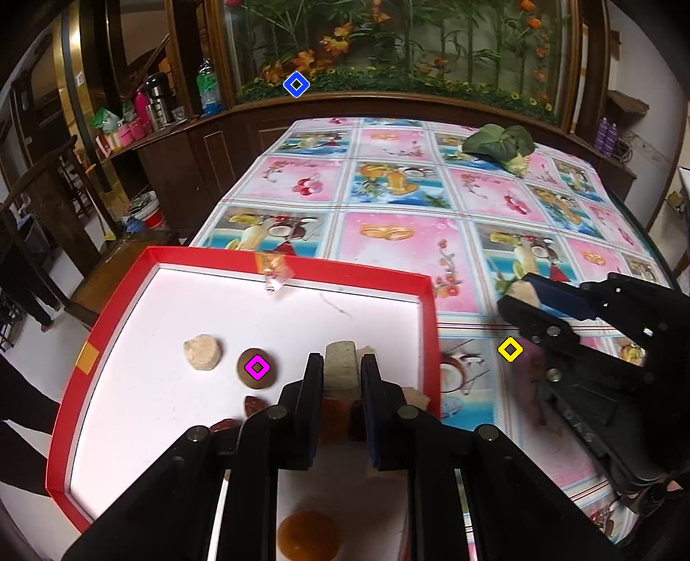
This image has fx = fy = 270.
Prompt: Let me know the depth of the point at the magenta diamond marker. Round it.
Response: 14cm

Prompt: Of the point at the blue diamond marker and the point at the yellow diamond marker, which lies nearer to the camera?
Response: the point at the yellow diamond marker

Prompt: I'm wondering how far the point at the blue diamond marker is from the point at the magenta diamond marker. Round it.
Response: 132cm

